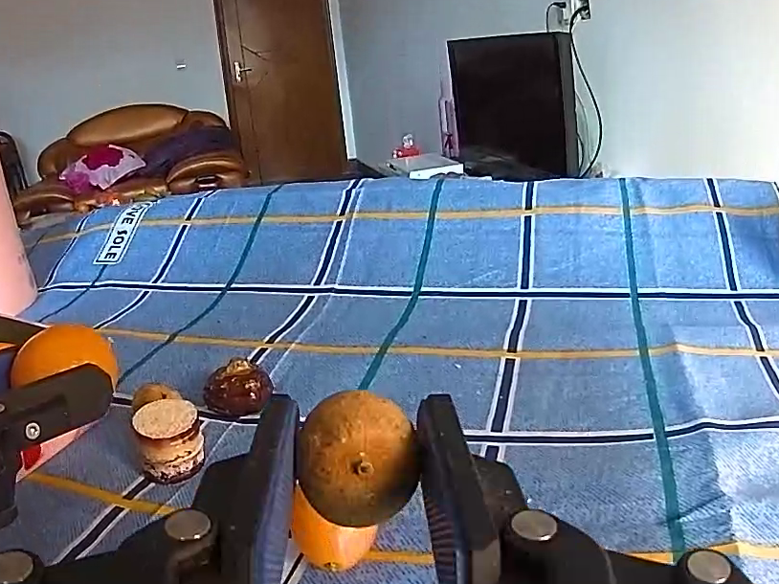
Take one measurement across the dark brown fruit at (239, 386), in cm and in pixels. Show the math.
Physical size ≈ 3.4 cm
Edges: (219, 414), (256, 364)
Size in the image = √((256 − 219)² + (414 − 364)²) = 62 px
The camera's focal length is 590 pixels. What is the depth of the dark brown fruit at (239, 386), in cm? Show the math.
Distance = focal length × physical size ÷ size in the image = 590 × 3.4 ÷ 62 = 32.4 cm
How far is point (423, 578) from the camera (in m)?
0.188
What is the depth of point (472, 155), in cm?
220.1
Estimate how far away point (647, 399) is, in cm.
26.3
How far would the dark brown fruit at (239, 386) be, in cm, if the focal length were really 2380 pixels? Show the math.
Distance = focal length × physical size ÷ size in the image = 2380 × 3.4 ÷ 62 = 130.5 cm
